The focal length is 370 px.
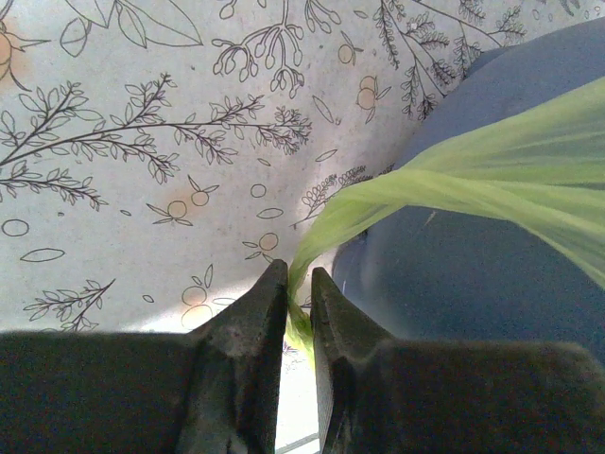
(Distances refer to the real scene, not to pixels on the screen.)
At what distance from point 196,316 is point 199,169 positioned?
0.199 ft

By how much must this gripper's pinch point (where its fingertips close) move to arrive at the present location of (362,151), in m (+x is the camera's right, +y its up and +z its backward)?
(0.029, 0.052, -0.014)

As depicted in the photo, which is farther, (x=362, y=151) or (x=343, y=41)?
(x=362, y=151)

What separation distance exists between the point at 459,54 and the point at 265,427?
0.571ft

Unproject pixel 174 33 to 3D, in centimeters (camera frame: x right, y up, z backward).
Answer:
(-4.0, 6.3, -11.4)

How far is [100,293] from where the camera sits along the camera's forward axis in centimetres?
13.0

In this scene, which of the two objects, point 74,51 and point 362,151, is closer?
point 74,51

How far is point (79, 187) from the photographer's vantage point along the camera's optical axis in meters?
0.116

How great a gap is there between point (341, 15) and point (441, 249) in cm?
9.5

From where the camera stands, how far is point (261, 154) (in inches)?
5.58

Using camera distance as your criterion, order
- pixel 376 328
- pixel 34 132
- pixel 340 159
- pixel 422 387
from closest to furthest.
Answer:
pixel 422 387, pixel 376 328, pixel 34 132, pixel 340 159

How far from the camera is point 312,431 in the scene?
213 mm

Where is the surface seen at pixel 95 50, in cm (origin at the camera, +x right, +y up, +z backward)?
(-6.0, 5.4, -10.6)

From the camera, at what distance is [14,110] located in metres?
0.102

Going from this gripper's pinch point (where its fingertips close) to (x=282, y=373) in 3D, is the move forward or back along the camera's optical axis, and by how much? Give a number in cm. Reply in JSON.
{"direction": "forward", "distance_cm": 3.7}

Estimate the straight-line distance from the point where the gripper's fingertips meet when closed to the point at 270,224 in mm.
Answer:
23

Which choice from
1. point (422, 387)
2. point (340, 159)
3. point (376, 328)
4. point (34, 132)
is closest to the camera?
point (422, 387)

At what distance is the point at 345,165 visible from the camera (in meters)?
0.162

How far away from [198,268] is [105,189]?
4.5 cm

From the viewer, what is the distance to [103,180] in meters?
0.118

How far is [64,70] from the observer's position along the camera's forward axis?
0.342ft

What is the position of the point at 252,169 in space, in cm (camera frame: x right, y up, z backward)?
(-1.9, 2.5, -14.2)

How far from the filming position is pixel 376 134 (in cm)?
16.4

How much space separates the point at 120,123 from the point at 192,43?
0.114 ft

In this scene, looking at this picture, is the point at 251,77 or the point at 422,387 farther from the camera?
the point at 251,77

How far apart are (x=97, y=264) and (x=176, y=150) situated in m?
0.048

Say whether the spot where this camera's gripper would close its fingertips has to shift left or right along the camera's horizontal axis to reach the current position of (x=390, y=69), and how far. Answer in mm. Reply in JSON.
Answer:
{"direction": "right", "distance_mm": 40}
